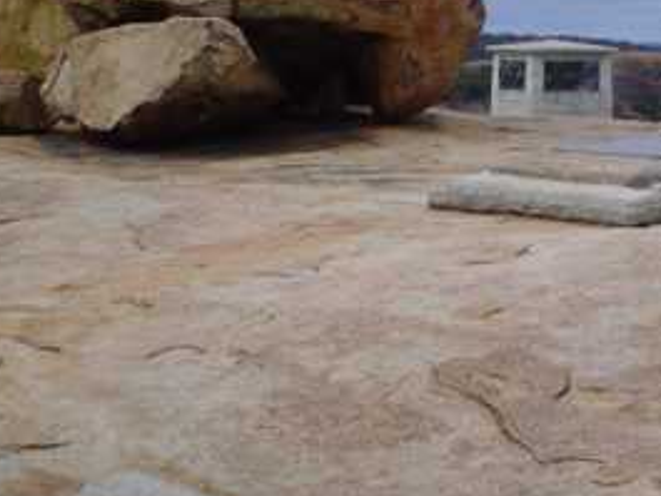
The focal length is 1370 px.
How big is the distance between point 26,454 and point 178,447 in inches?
13.7

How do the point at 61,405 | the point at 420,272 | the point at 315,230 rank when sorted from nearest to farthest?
the point at 61,405, the point at 420,272, the point at 315,230

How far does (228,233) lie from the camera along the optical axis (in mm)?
5586

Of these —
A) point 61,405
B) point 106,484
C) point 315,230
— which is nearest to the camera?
point 106,484

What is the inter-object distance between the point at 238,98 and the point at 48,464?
498 centimetres

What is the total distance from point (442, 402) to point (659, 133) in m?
5.67

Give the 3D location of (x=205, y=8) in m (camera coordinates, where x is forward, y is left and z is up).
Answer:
(8.02, 0.72, 1.38)

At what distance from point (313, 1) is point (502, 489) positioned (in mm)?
5494

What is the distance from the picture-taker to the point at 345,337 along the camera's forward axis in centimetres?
392

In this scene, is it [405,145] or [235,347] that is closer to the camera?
[235,347]

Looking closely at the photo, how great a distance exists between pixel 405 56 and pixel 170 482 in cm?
586

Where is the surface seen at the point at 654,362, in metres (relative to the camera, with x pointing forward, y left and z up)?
(3.52, -0.84, -0.30)

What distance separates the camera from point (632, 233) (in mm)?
4943

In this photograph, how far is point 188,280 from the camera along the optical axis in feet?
15.7

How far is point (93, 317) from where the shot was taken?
439 cm

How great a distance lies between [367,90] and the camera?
29.5 feet

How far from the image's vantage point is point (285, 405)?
349cm

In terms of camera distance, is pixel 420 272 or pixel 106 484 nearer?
pixel 106 484

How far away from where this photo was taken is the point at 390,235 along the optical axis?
5244 millimetres

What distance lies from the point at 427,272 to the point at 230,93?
3.57 meters

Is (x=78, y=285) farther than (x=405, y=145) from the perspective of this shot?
No

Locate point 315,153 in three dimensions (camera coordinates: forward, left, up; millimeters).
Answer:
(7918, 84, 544)

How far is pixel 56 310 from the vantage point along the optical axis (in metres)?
4.52
